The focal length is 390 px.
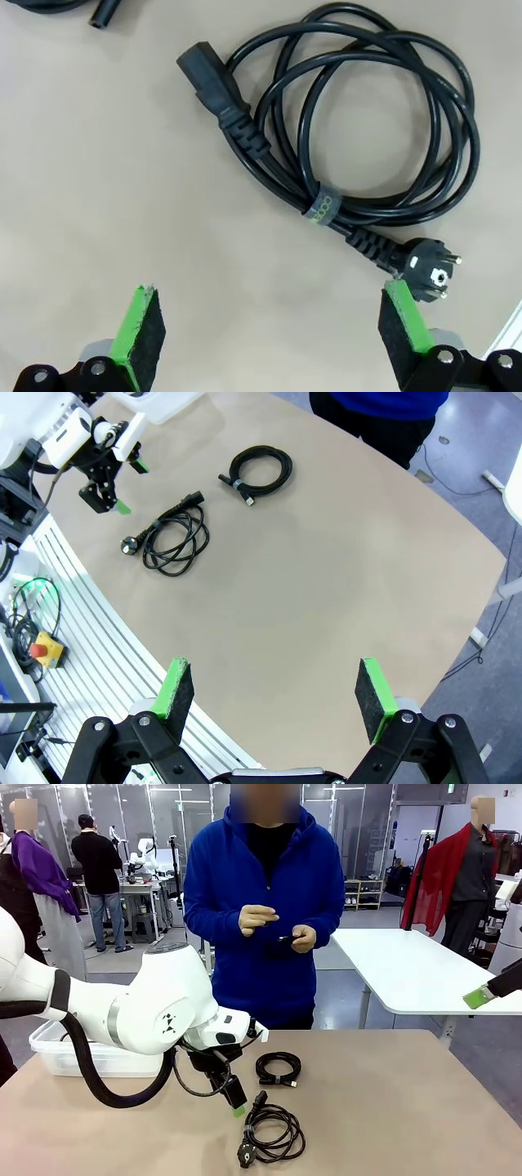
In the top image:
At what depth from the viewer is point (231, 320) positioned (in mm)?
230

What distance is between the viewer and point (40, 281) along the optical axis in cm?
22.1

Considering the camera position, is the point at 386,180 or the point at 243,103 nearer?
the point at 243,103

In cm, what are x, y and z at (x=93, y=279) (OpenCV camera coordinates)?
(-10.3, 5.1, 22.2)

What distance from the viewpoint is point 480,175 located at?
0.730ft

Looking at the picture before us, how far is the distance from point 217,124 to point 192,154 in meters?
0.022

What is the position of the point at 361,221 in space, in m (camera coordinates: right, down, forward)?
(0.054, 0.014, 0.208)

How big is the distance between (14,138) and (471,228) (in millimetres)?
292

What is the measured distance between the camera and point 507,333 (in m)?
0.414

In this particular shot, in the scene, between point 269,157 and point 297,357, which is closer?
point 269,157

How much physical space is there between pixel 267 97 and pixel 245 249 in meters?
0.086

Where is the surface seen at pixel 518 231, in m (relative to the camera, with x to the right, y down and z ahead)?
(0.177, 0.025, 0.231)

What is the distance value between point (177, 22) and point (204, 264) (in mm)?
138

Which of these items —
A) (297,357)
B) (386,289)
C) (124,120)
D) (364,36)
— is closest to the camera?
(386,289)

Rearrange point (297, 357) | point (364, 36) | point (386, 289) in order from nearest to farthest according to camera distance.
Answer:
1. point (386, 289)
2. point (364, 36)
3. point (297, 357)

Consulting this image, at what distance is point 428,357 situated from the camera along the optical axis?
0.308 ft

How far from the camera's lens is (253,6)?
7.90 inches

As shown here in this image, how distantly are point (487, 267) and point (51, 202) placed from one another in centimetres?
28.4

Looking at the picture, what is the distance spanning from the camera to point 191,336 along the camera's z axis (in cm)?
23.1

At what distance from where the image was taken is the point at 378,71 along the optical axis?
20.9cm

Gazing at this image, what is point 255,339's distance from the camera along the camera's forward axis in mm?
233

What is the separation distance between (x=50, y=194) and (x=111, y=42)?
0.314 feet

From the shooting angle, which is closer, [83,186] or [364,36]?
[364,36]
